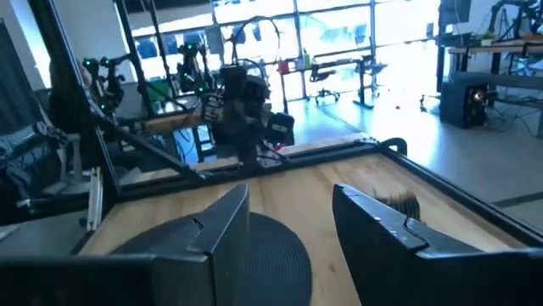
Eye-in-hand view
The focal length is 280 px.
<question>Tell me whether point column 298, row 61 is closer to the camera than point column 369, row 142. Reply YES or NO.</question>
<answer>NO</answer>
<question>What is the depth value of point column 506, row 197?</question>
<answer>Approximately 6.0 feet</answer>
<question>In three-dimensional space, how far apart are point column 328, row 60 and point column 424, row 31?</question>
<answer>Approximately 5.0 feet</answer>
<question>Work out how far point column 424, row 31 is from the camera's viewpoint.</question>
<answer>Approximately 13.9 feet</answer>
